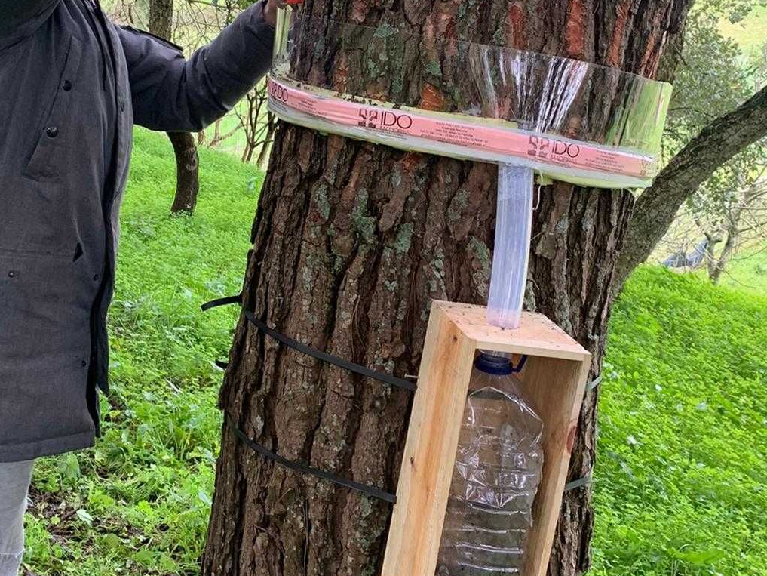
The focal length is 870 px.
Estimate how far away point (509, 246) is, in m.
1.300
